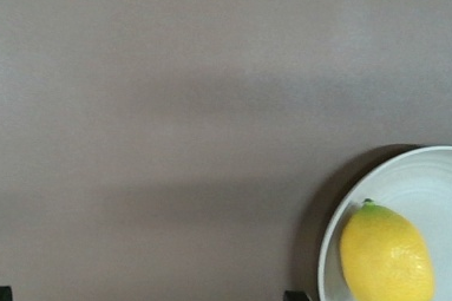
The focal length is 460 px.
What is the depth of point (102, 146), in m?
0.345
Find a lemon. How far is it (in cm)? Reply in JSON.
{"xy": [386, 263], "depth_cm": 32.2}
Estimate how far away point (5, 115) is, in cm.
33.2
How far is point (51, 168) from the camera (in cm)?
34.2
